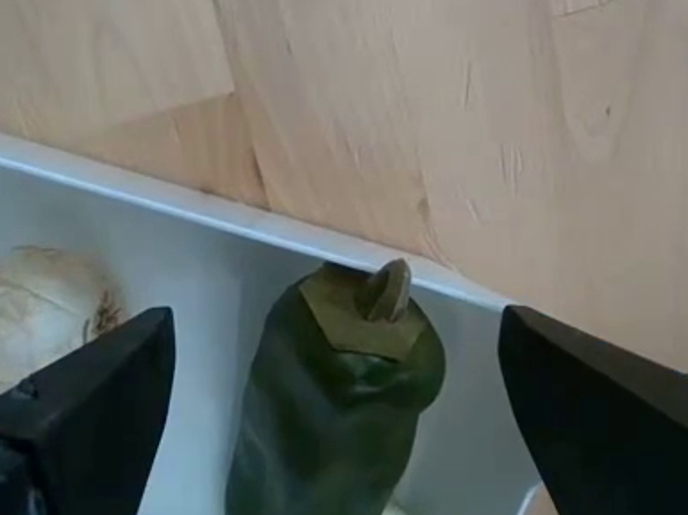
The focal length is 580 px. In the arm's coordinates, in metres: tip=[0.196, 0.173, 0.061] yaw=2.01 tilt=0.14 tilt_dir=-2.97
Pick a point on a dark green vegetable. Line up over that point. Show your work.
Dark green vegetable: pixel (349, 367)
Spot straight below the gripper: (346, 322)
Gap right in the image ≈ 0.000 m
Gap up in the image ≈ -0.009 m
Image right, in the arm's axes = (cos(yaw), sin(yaw)) = (cos(2.01), sin(2.01)) = (-0.425, 0.905)
Image up, in the arm's axes = (-sin(yaw), cos(yaw)) = (-0.905, -0.425)
Move = gap right × image right + gap up × image up = 0.000 × (-0.425, 0.905) + (-0.009) × (-0.905, -0.425) = (0.008, 0.004) m
New position = tip + move = (0.196, 0.173) + (0.008, 0.004) = (0.204, 0.177) m
Distance to move = √(0.008² + 0.004²) = 0.009 m
Lined up already (within 0.02 m)? 0.009 < 0.02, so yes
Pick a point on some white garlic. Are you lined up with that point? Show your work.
White garlic: pixel (34, 308)
Spot straight below the gripper: (346, 322)
Gap right in the image ≈ -0.066 m
Gap up in the image ≈ -0.001 m
Image right, in the arm's axes = (cos(yaw), sin(yaw)) = (cos(2.01), sin(2.01)) = (-0.425, 0.905)
Image up, in the arm's axes = (-sin(yaw), cos(yaw)) = (-0.905, -0.425)
Move = gap right × image right + gap up × image up = -0.066 × (-0.425, 0.905) + (-0.001) × (-0.905, -0.425) = (0.029, -0.059) m
New position = tip + move = (0.196, 0.173) + (0.029, -0.059) = (0.225, 0.114) m
Distance to move = √(0.029² + (-0.059)²) = 0.066 m
Lined up (within 0.02 m)? 0.066 ≥ 0.02, so no
